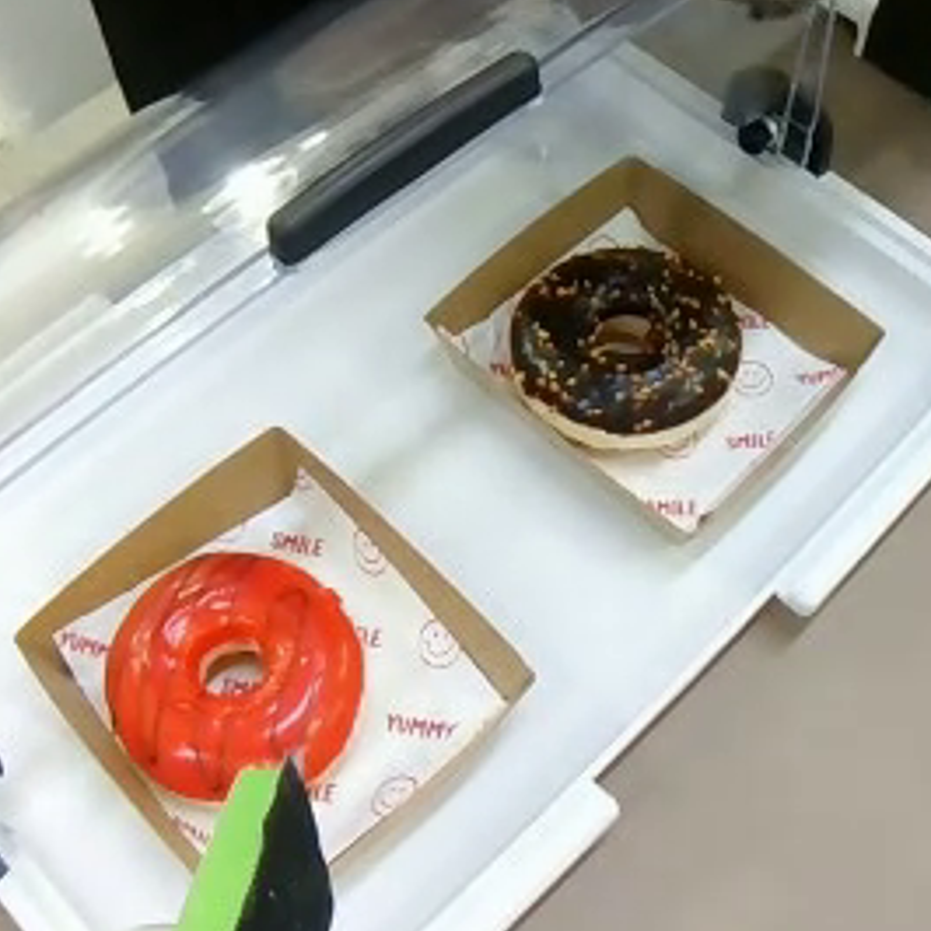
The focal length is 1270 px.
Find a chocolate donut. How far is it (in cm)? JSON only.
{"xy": [621, 337], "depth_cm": 50.4}
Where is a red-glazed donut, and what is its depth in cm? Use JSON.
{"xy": [218, 607], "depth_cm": 42.1}
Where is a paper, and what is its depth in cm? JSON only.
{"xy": [428, 698], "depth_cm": 44.2}
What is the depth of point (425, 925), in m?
0.40
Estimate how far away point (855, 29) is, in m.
0.66
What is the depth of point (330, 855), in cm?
40.3
